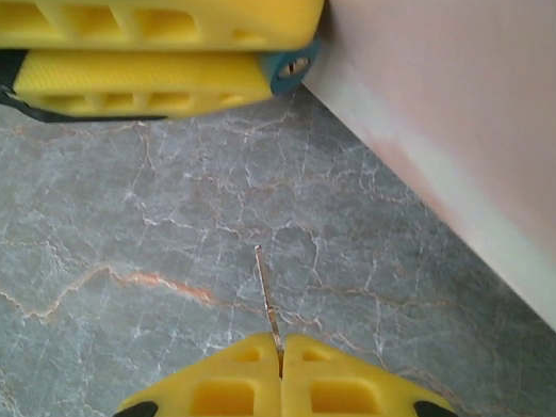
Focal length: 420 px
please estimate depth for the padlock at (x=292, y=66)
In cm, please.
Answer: 9.4 centimetres
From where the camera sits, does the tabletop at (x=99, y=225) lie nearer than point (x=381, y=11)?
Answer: Nope
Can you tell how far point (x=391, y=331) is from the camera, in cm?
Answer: 14.9 centimetres
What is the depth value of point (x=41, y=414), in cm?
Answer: 20.0 centimetres
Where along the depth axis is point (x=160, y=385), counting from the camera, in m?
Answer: 0.071 metres
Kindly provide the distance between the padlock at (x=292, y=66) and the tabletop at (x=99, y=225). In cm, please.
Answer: 18.0 centimetres
